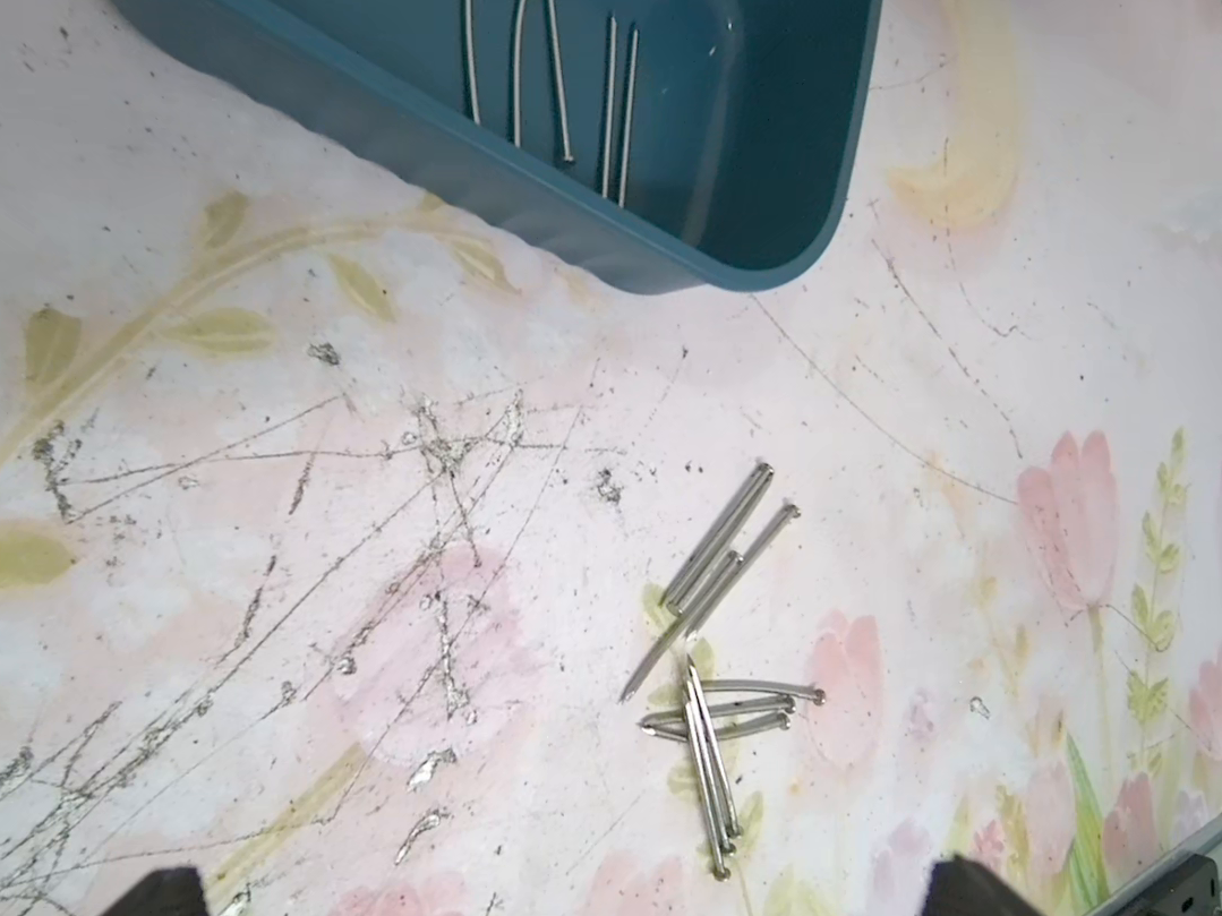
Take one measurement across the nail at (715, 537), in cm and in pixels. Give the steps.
Real size ≈ 7.1 cm
Endpoints: (670, 606), (766, 463)
Size in the image = sqrt((766 - 670)^2 + (606 - 463)^2) = 172 px
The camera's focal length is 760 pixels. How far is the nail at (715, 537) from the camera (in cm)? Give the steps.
Distance = focal length * real size / size in the image = 760 * 7.1 / 172 = 31.4 cm
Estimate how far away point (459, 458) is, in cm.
25.7
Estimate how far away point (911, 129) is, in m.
0.379
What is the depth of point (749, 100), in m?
0.303
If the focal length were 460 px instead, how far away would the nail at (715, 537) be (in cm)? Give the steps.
Distance = focal length * real size / size in the image = 460 * 7.1 / 172 = 19.0 cm
